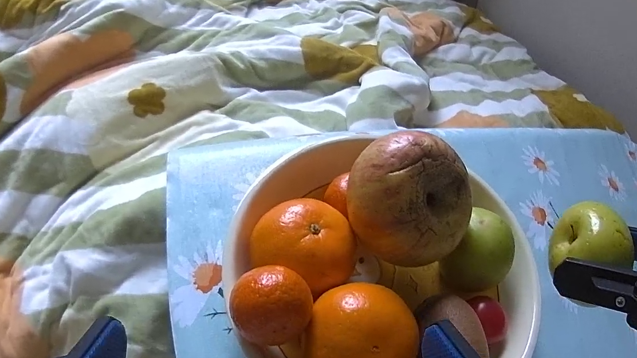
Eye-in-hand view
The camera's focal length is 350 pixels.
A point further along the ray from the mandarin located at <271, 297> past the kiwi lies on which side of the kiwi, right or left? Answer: right
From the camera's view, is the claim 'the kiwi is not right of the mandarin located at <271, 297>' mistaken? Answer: yes
